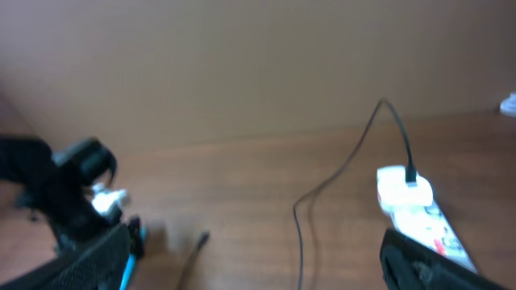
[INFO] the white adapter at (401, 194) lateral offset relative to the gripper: 21 centimeters to the right
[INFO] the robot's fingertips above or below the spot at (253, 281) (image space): above
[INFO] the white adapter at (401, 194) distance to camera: 37 centimeters
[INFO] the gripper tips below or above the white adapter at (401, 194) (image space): below
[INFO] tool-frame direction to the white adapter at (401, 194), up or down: down
